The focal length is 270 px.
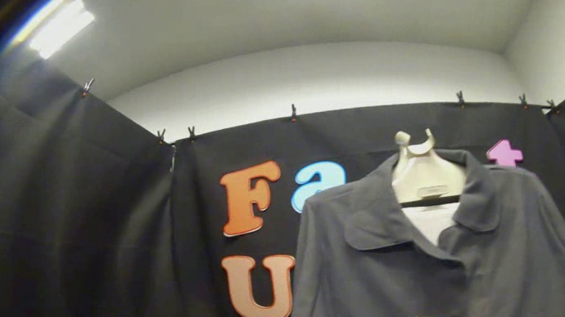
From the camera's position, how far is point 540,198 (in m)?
0.283

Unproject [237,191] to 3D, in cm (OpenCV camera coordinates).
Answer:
(-20.3, 16.4, 119.4)

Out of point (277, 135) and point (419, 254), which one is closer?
point (419, 254)

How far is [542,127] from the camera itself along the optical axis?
3.145 ft

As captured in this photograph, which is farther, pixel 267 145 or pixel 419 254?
pixel 267 145

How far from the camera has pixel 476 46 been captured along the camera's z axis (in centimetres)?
177.7

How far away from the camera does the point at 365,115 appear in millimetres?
1293

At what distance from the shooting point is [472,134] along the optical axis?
1058 millimetres

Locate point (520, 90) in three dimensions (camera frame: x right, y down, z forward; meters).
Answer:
(1.808, -0.814, 1.478)

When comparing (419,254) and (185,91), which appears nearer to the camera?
(419,254)

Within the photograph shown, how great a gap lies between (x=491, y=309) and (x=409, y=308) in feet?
0.406

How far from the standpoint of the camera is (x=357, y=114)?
1311mm

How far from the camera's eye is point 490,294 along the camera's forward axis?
0.231m

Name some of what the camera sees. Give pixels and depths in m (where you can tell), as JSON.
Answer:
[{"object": "pale hanger", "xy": [424, 172]}, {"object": "white garment", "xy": [433, 221], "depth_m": 0.326}, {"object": "dark grey shirt", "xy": [424, 299], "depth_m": 0.261}]

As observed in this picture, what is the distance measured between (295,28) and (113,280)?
225.6cm

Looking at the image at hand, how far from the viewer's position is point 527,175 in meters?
0.331

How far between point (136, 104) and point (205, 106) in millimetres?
1024

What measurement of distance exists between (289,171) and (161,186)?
2.155 feet
